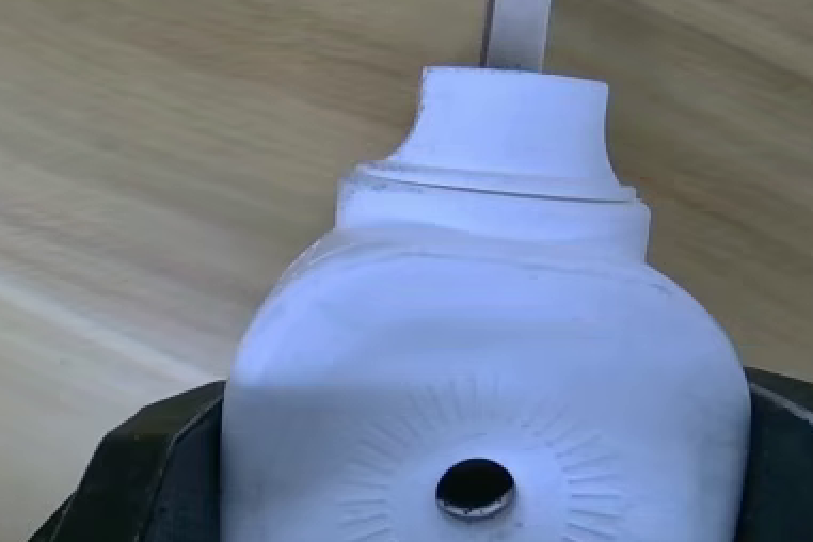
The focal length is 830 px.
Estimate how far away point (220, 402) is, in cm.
9.2
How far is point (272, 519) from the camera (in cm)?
8.7
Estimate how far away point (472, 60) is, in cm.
12.0
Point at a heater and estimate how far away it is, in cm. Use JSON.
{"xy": [474, 496], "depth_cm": 9.0}
